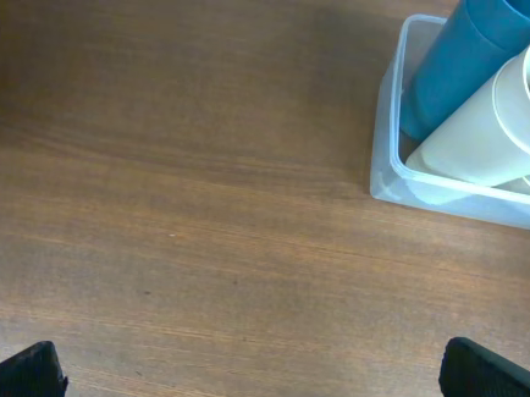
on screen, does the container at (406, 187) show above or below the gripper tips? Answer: Above.
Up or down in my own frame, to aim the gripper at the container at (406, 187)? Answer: Down.
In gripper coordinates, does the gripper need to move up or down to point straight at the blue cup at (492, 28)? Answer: Up.
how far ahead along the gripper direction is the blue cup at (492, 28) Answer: 26.5 cm.
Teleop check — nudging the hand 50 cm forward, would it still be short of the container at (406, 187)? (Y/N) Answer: N.
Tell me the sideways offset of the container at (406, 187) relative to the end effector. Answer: Right 14.9 cm.
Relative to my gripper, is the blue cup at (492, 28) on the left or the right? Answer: Right.
